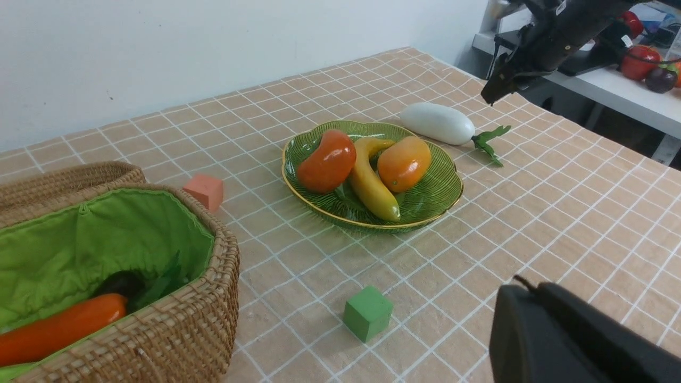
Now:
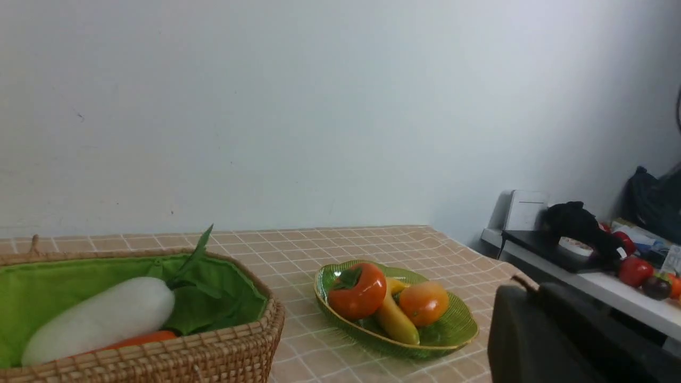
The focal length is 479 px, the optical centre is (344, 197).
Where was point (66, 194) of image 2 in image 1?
out of view
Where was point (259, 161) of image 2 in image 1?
[196, 17]
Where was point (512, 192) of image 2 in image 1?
out of view
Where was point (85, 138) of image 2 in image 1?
out of view
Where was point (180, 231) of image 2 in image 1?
[128, 116]
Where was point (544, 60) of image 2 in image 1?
out of view
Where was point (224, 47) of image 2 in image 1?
out of view
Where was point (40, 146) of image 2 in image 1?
out of view
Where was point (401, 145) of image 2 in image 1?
out of view
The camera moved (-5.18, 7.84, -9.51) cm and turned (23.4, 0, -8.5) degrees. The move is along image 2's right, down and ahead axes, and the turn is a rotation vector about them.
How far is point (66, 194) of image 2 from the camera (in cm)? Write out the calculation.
Match in image 1: out of view, so can't triangulate
Depth by eye ≈ 71.9 cm
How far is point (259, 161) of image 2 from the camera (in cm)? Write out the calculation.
Match in image 1: (196, 17)
Lens distortion: small
Without the rotation = (196, 17) rotated by (-23.4, 0, 8.5) degrees = (219, 202)
Shift in y = 202 − 161 = 41 px
Pixels from centre = 202 − 197 = 5 px
Depth = (focal length × move down − pixels from centre × move ahead) / shift = (479 × 7.84 − 5 × (-9.51)) / 41 = (3755.36 − (-47.55)) / 41 = 3802.91 / 41 = 92.8 cm
